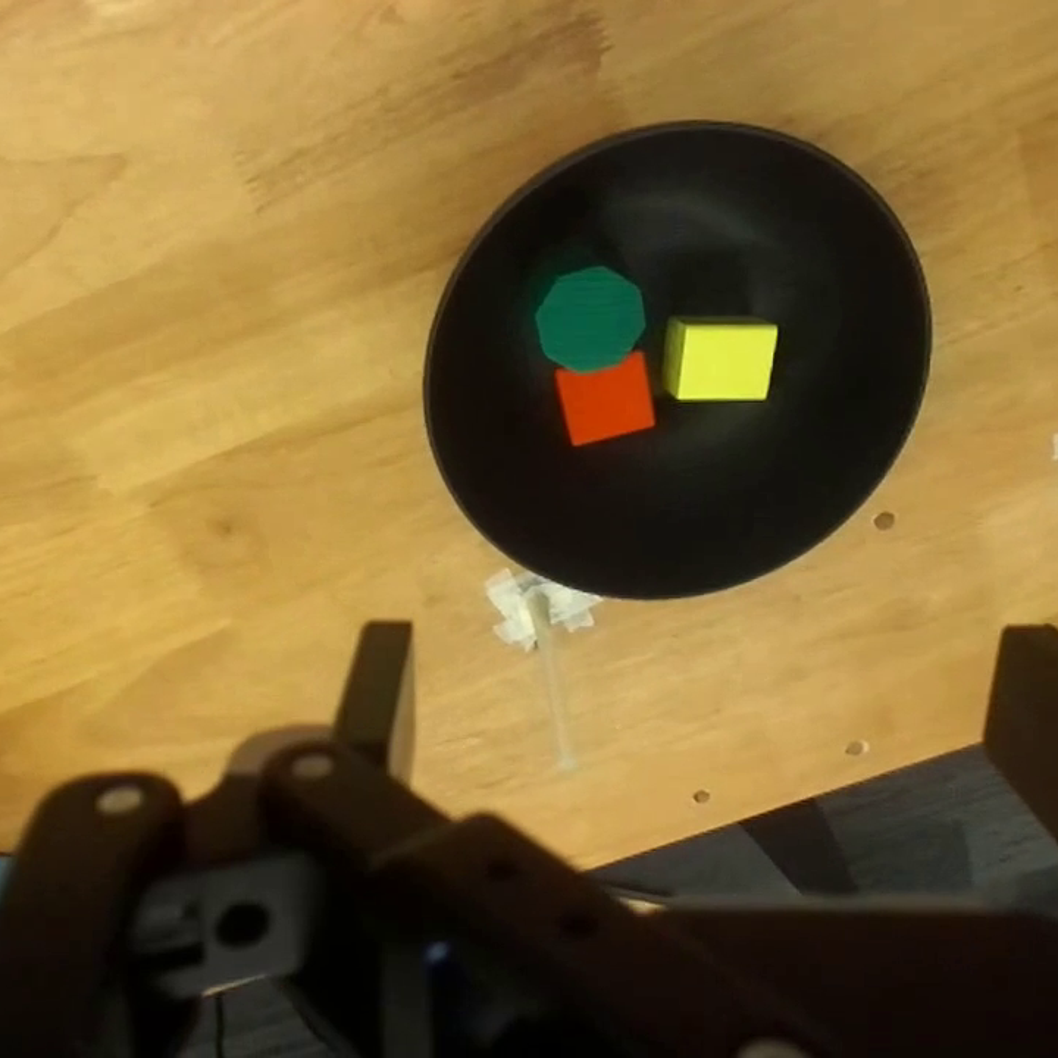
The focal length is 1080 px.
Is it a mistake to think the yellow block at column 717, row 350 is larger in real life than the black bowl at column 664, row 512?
yes

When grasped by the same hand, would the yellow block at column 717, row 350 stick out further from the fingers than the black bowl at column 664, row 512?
no

